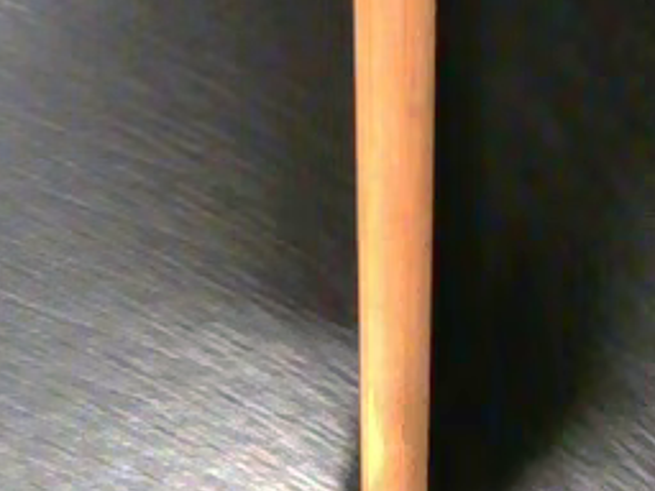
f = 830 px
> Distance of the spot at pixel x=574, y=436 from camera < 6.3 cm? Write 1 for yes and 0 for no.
0
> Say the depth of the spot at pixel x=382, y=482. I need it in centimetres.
about 8.7 cm
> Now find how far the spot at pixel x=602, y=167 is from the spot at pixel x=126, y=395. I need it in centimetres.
about 5.9 cm
